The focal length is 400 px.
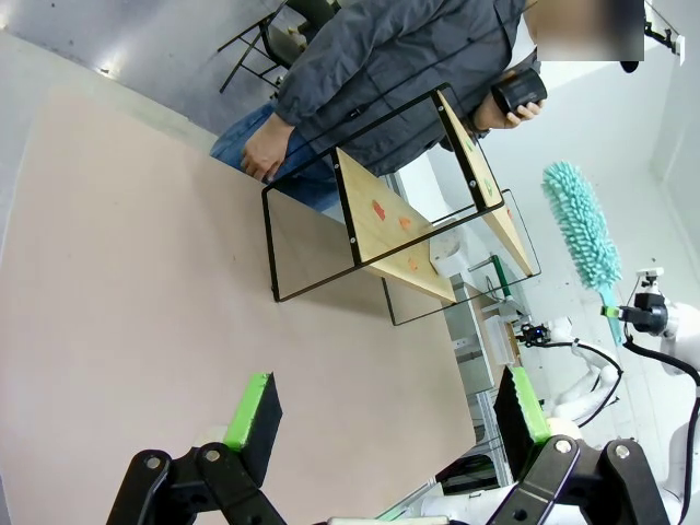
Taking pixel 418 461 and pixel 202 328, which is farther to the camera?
pixel 418 461

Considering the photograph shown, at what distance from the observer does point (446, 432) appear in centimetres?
95.8

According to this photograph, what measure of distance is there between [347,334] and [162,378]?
1.329 ft

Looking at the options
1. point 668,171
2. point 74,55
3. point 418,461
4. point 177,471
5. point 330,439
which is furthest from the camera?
point 668,171

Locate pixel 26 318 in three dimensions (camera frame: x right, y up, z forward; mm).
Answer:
(-298, -47, 277)

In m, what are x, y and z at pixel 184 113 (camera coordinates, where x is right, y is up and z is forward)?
(-0.972, 0.911, 2.069)

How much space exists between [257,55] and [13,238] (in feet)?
10.992

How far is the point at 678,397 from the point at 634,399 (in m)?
0.430

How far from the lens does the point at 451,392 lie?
1.085 m

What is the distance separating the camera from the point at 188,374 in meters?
0.419

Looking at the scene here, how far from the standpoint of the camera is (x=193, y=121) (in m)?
2.110

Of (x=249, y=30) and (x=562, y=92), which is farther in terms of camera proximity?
(x=249, y=30)

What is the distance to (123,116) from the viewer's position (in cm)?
45.6

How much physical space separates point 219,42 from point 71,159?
9.458 ft

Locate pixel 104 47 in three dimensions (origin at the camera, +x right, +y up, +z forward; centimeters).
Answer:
(-134.8, 121.3, 163.7)

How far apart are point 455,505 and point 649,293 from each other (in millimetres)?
721

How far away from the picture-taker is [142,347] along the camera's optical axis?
38.0 cm

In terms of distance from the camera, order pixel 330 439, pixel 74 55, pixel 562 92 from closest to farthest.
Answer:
pixel 330 439
pixel 74 55
pixel 562 92

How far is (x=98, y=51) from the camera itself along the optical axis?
159.8cm

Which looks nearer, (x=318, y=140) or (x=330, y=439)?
(x=330, y=439)

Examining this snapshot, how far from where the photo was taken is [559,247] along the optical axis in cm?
328.3

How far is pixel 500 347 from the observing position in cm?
212.7

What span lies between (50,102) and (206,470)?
49.7cm
